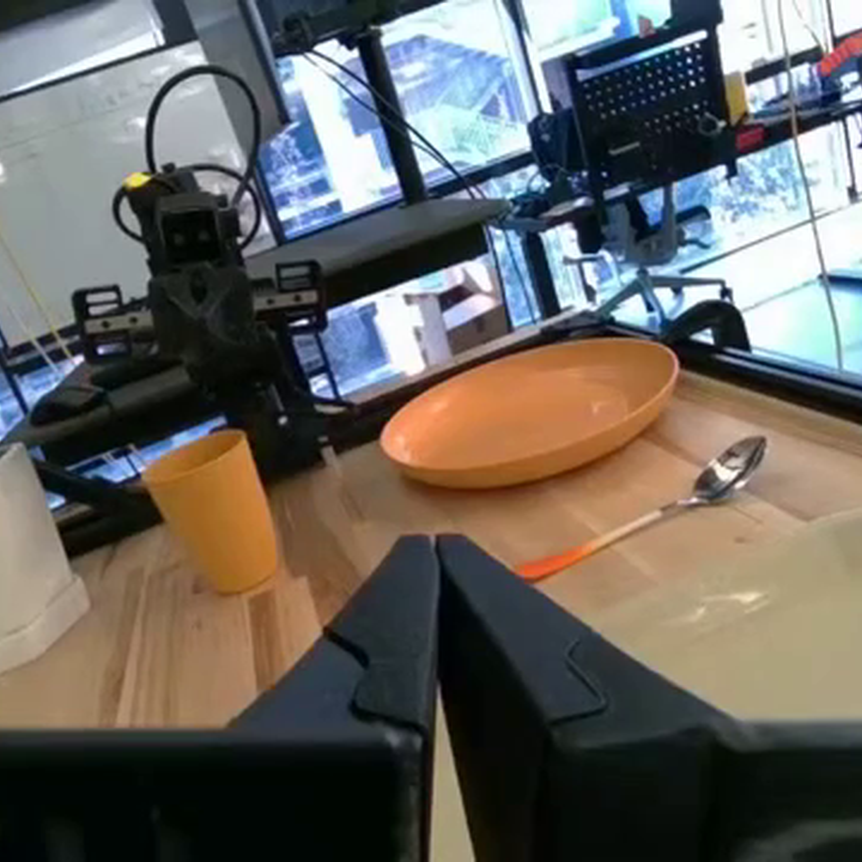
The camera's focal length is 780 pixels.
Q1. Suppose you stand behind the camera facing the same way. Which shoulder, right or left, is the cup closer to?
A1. Left

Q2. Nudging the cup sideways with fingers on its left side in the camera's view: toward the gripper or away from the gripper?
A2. Toward the gripper

